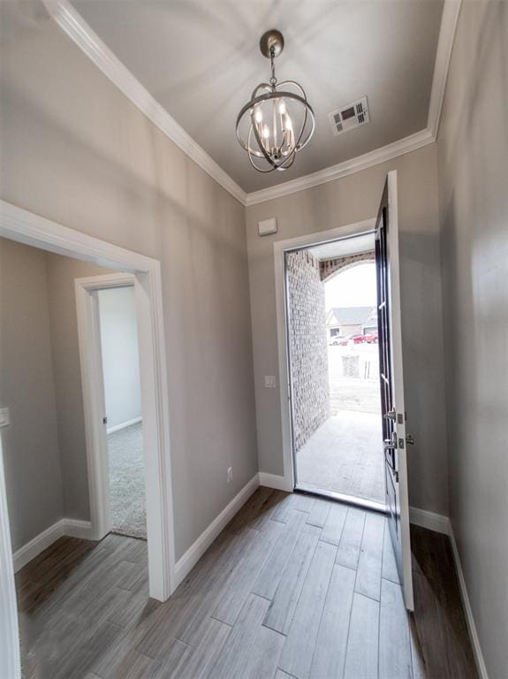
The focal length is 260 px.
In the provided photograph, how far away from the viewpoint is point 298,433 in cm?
357

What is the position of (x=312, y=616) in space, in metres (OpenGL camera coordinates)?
(0.32, -1.52, -1.44)

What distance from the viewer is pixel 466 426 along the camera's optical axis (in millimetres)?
1363

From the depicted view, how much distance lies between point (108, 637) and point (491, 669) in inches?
69.2

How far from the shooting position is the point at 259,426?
107 inches

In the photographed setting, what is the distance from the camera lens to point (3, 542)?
891 mm

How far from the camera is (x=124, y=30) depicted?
1.21m

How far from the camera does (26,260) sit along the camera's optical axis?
1994mm

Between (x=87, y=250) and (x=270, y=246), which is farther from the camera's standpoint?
(x=270, y=246)

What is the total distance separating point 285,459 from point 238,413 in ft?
2.28

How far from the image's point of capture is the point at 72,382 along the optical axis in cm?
214

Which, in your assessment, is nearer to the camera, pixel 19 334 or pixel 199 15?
pixel 199 15

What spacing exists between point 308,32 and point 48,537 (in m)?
3.69

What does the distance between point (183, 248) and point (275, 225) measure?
3.55 ft

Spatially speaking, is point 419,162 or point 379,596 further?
point 419,162

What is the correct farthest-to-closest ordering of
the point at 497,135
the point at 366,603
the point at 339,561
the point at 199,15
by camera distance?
the point at 339,561
the point at 366,603
the point at 199,15
the point at 497,135

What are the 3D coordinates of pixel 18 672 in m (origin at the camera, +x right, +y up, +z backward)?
(-0.84, -1.18, -0.93)

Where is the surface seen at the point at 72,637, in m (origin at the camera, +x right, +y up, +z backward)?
(-0.97, -1.59, -1.39)

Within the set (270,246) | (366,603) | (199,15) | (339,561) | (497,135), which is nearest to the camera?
(497,135)

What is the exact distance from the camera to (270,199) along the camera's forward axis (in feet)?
8.41

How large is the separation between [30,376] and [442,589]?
3.11 metres

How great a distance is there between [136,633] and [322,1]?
10.5 feet

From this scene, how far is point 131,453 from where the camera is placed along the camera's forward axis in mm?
3912
